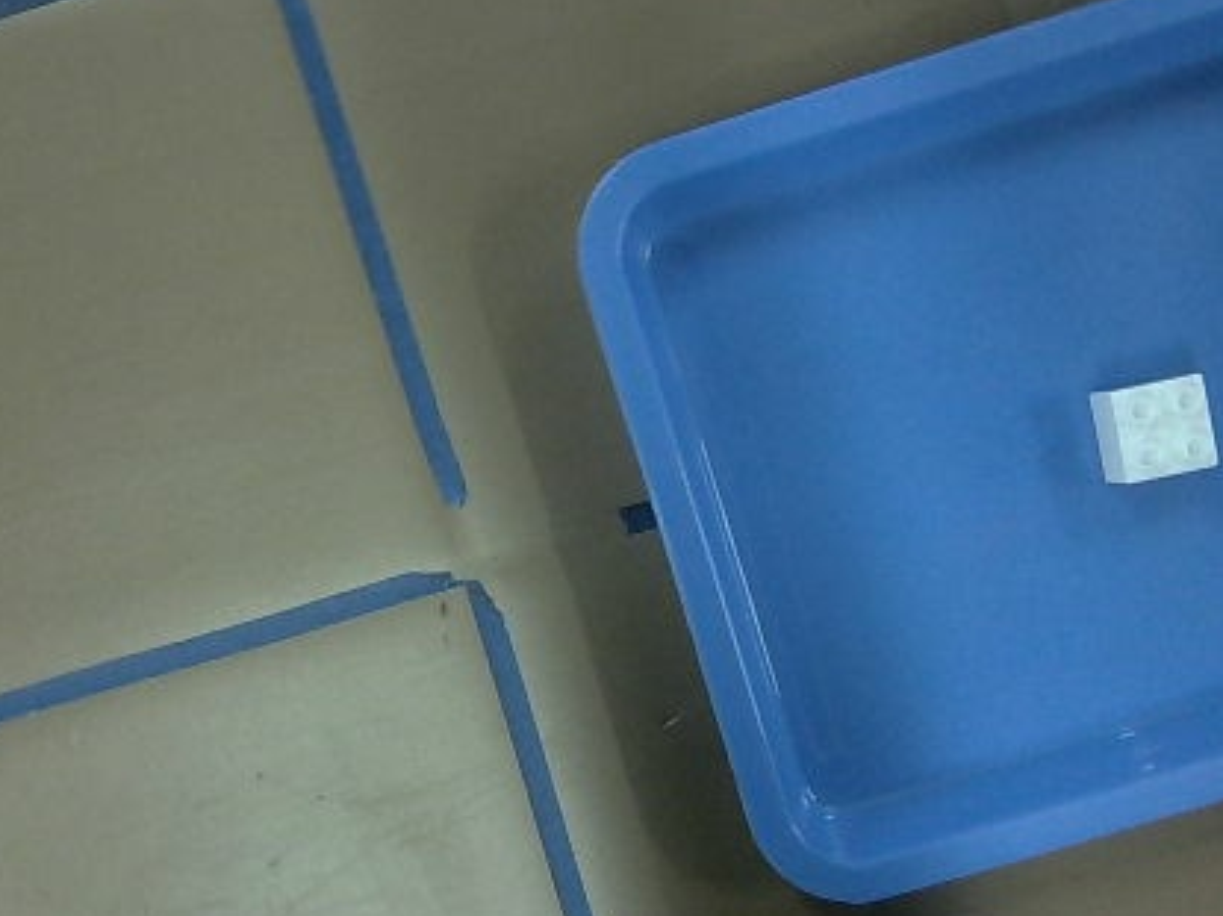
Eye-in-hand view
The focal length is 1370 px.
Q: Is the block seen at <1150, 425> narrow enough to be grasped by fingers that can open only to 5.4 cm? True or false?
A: True.
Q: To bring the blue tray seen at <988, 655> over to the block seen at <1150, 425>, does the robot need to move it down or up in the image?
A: Up.
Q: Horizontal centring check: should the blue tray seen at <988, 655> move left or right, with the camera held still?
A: Left.
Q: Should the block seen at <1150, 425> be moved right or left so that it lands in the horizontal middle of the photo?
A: Left.
